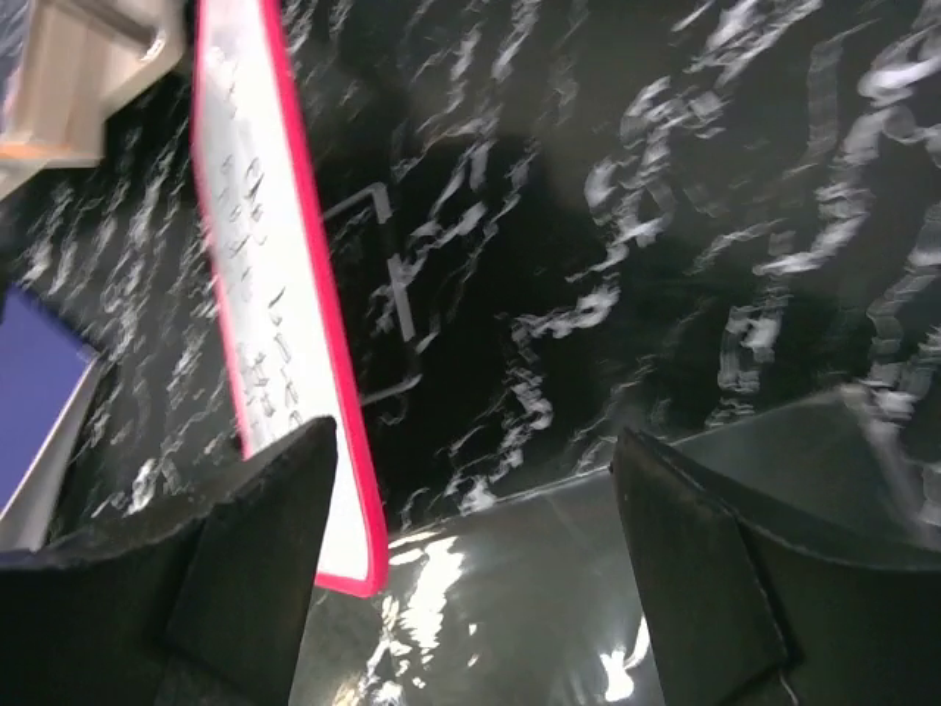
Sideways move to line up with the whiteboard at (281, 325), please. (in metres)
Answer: 0.088 m to the left
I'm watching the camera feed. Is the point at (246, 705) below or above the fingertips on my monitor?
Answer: Below
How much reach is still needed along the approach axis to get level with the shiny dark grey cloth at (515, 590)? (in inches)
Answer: 1.4 in
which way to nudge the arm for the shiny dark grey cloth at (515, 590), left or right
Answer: Right
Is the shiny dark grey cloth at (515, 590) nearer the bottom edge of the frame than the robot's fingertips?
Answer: Yes
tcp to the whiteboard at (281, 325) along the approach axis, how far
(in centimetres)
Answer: 10.2 cm
